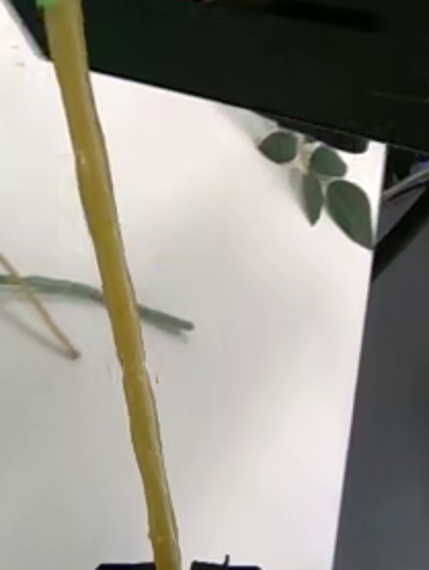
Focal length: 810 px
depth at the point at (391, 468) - 2003 millimeters
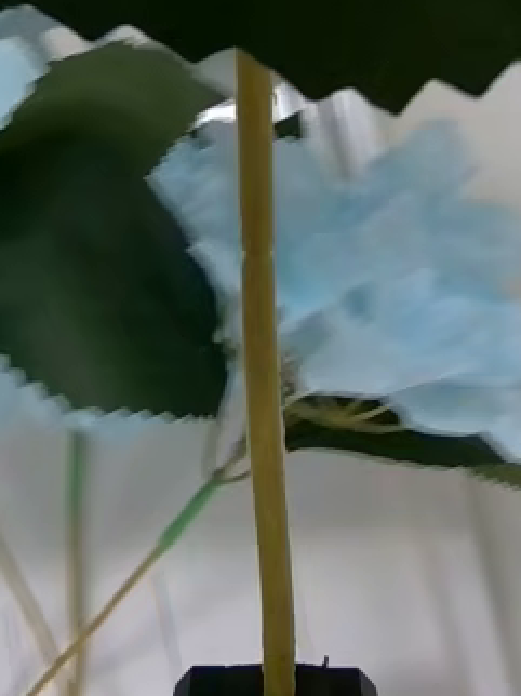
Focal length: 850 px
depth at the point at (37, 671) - 347 millimeters
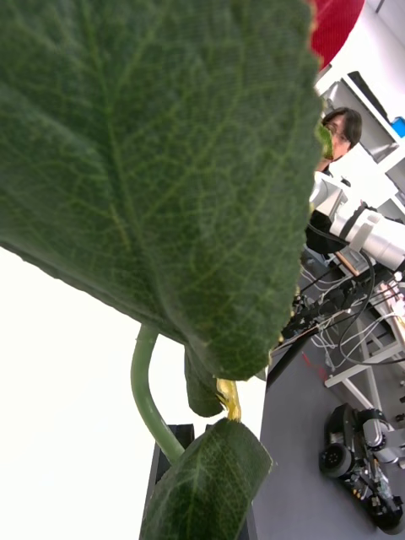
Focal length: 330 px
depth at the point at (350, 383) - 2699 millimeters
